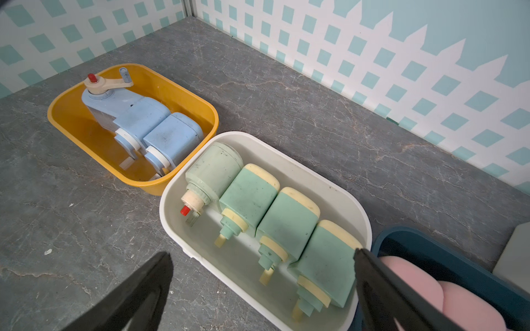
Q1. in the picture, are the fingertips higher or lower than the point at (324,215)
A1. Lower.

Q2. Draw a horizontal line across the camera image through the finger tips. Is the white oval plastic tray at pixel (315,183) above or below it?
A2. Above.

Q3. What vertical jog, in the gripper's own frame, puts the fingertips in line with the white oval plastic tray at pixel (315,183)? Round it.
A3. 6 cm down.

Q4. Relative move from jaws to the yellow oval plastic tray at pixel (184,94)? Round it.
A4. 14 cm left, 4 cm up, 27 cm forward.

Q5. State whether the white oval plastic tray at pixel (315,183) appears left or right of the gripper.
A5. Right.

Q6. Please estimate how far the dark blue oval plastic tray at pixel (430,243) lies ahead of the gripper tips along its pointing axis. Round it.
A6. 10 cm.

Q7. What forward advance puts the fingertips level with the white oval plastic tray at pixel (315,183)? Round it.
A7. 16 cm.

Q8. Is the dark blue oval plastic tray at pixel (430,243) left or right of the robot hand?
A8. Right.

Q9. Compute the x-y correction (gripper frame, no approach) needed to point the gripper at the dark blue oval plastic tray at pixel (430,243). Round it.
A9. 20 cm right, 10 cm down.

